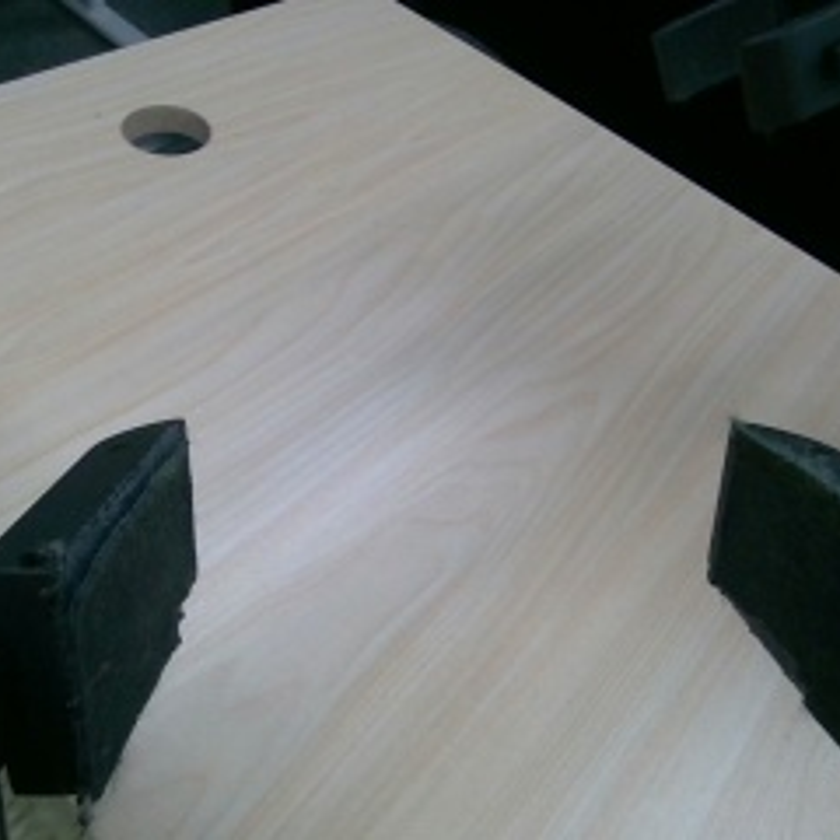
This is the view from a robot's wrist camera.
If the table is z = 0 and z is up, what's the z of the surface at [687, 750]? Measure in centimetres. 0.0cm
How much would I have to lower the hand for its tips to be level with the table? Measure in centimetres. 17.4cm
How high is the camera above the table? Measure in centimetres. 26.6cm
